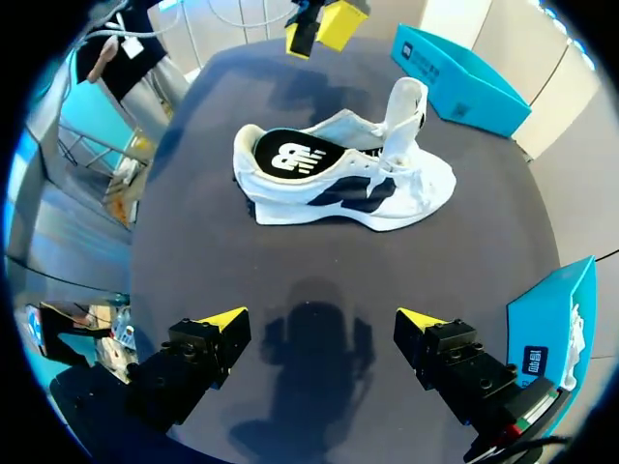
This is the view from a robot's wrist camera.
Question: Give me the depth of the dark insole at [291, 154].
Answer: 204 mm.

Question: What's the camera depth reading for the spot at [256, 248]?
Answer: 253 mm.

Question: please estimate depth for the spot at [202, 109]
Answer: 343 mm.

Question: how far apart the spot at [375, 231] and the dark insole at [291, 154]
Answer: 145 mm.

Question: Would the spot at [365, 365] be more than 100 mm from the camera in this shot?
Answer: Yes.

Question: What's the z-distance of the spot at [187, 207] from the camera?
Answer: 269 mm.

Question: Estimate the camera's range to the spot at [246, 401].
Answer: 191 mm.

